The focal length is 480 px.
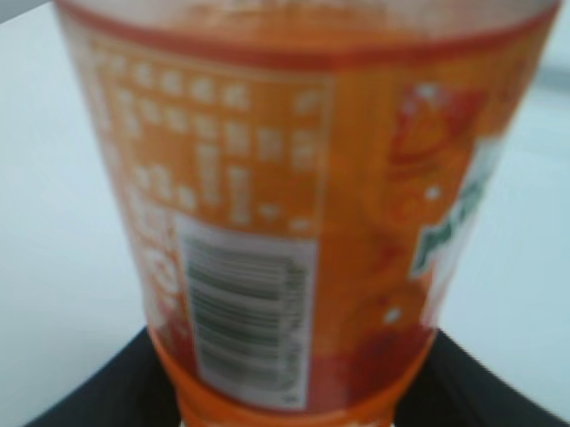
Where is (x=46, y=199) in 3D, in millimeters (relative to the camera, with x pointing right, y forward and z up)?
(-128, 259, 8)

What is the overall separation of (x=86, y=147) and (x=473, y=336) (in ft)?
0.79

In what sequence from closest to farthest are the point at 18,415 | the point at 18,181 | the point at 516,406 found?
the point at 516,406 → the point at 18,415 → the point at 18,181

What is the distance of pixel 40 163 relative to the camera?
28.3 cm

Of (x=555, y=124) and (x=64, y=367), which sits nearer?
(x=64, y=367)

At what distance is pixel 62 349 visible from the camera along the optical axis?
191 millimetres

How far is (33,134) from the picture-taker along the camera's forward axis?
30.6 centimetres

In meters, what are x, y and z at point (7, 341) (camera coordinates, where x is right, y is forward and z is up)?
(-0.110, 0.193, -0.051)

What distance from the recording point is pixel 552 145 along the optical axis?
307mm

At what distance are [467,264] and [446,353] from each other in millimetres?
150

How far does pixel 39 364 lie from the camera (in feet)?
0.61

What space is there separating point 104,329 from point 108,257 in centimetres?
4.2

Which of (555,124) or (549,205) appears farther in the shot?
(555,124)

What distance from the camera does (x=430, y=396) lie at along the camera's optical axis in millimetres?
90

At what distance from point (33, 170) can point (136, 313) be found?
0.13 meters

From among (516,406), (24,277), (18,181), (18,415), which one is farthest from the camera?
(18,181)

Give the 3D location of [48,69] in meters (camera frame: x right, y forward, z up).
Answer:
(-0.185, 0.376, 0.113)

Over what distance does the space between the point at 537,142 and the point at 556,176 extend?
36 mm

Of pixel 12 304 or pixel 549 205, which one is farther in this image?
pixel 549 205

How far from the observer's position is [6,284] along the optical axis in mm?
215

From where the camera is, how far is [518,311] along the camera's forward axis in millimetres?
212

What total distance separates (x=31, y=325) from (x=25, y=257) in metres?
0.04

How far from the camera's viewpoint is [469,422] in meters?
0.07
